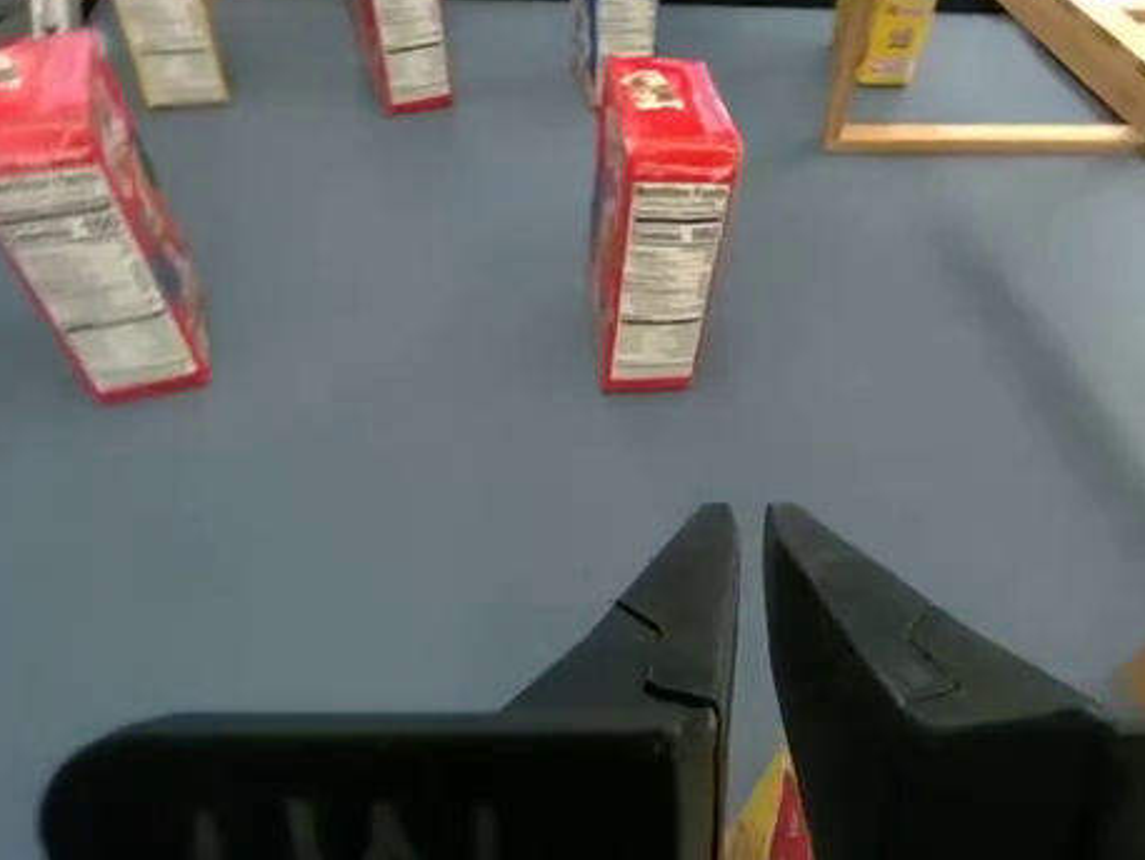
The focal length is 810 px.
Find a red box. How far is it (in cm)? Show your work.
Location: (33, 138)
Opposite edges: (4, 247), (152, 187)
Apparent size = √((152 − 4)² + (247 − 187)²) = 160 px
Actual size ≈ 5.4 cm
Distance = focal length × actual size / apparent size = 810 × 5.4 / 160 = 27.3 cm
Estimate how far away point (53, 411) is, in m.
0.326
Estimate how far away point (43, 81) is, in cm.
26.4
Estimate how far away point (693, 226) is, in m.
0.301
